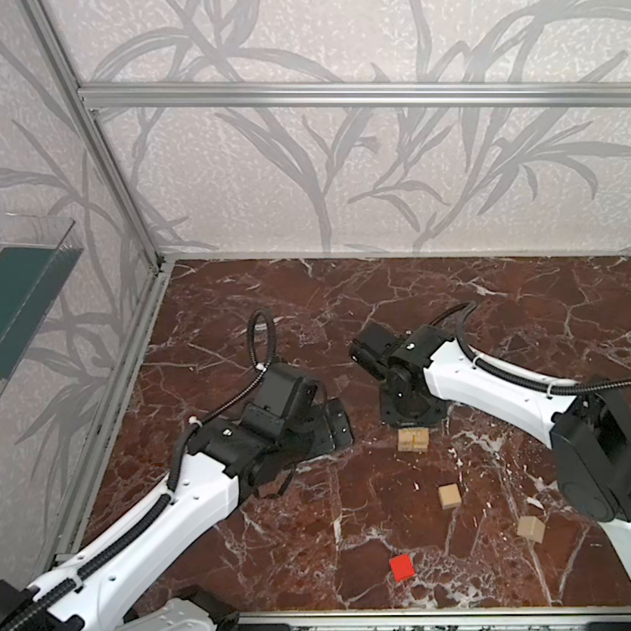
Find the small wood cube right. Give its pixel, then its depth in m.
(531, 526), 0.850 m
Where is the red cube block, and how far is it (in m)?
(402, 568), 0.819 m
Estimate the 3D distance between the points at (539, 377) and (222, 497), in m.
0.34
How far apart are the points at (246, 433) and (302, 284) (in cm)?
62.6
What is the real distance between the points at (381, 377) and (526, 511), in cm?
33.2
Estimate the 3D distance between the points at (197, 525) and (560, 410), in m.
0.37
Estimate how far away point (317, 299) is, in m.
1.18
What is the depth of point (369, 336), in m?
0.77
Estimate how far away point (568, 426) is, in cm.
54.1
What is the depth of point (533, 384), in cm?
59.2
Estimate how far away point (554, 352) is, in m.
1.08
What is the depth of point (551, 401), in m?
0.57
